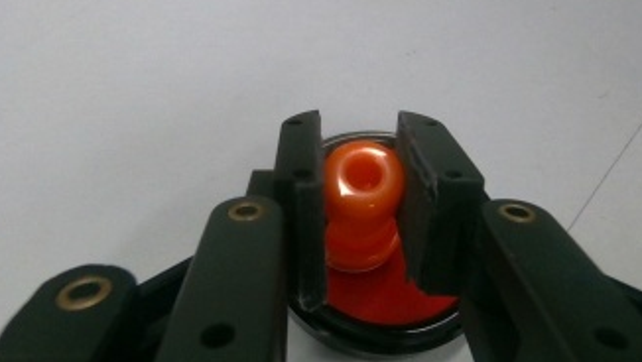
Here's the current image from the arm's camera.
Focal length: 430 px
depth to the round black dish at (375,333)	10.3 cm.
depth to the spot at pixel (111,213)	12.9 cm.
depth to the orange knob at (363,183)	10.0 cm.
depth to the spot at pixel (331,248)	10.2 cm.
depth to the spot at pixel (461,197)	7.7 cm.
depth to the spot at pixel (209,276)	5.9 cm.
